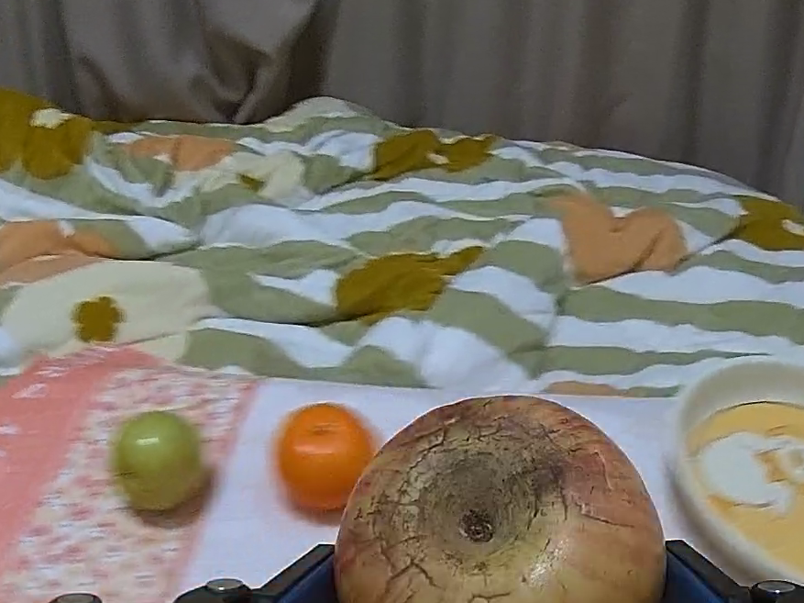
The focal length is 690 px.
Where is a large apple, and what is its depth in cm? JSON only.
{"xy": [500, 556], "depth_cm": 11.8}
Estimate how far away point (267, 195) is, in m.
1.03
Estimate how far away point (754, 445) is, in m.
0.42
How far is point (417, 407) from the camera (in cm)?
42.9
